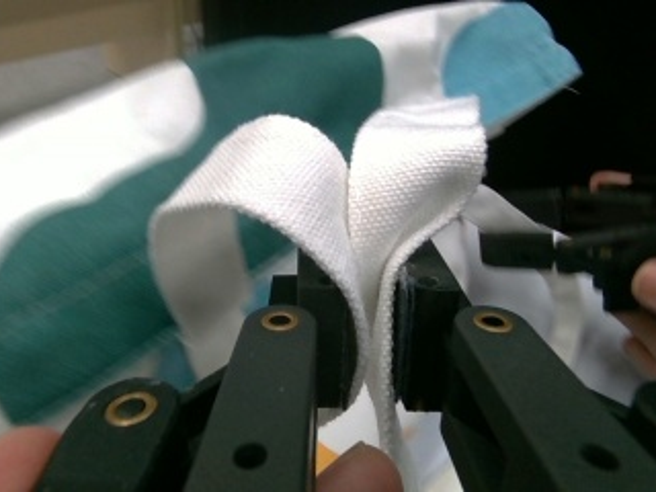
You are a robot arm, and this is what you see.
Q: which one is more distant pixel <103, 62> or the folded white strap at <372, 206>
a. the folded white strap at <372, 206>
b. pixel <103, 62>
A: b
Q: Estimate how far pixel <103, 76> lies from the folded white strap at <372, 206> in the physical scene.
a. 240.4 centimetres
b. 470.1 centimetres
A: a
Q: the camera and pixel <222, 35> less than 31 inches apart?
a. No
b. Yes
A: a
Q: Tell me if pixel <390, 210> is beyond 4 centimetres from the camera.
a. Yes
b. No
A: a
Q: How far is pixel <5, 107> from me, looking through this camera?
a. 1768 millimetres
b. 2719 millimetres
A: a
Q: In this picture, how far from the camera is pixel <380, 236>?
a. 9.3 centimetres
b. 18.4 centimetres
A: a
